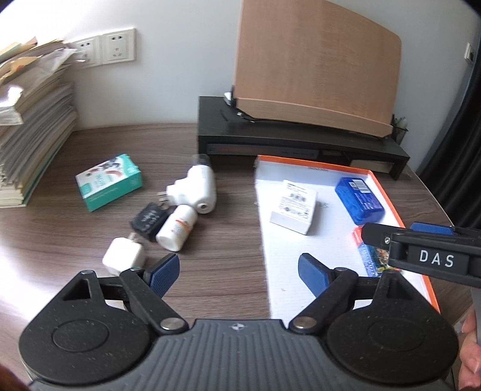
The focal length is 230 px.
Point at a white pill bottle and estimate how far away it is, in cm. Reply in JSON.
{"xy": [173, 235], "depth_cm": 25.7}
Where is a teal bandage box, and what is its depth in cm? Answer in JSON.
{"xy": [114, 178], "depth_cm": 31.0}
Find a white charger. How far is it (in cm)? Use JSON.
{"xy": [124, 254], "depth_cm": 23.0}
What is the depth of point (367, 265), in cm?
28.3
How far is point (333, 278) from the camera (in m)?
0.099
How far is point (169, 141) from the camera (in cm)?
45.3
